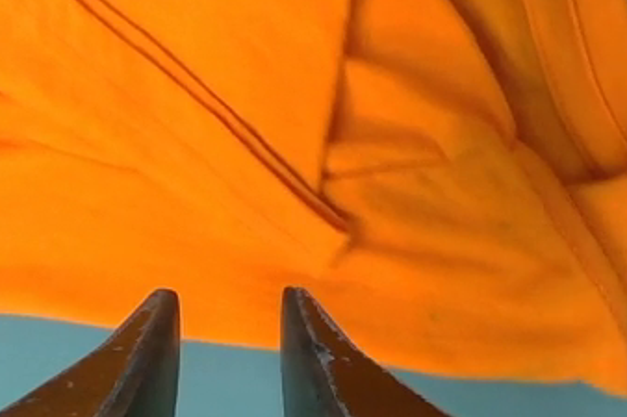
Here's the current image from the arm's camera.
Seen from the camera, the orange cloth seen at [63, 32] lies at a depth of 24.3cm.
Aligning the TCP with the orange cloth requires a shift to the left.
